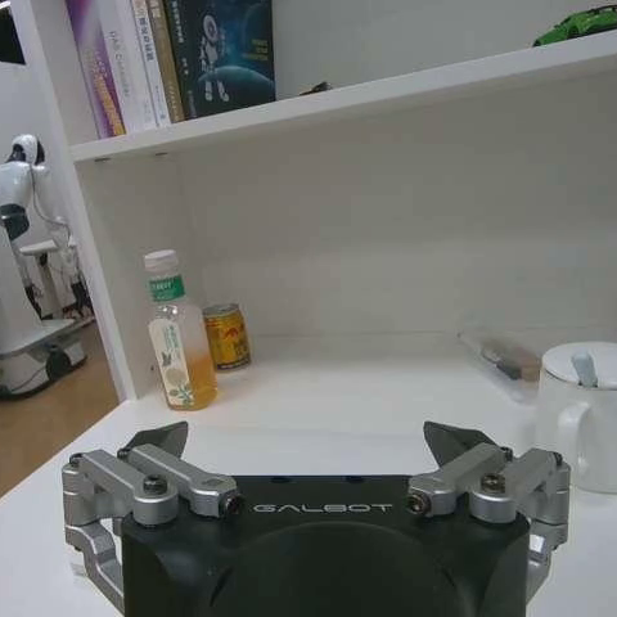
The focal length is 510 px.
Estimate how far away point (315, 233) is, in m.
0.785
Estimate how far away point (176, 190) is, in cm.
82.5
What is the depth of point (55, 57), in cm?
59.6
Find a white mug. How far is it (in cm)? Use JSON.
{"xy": [603, 414], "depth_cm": 37.3}
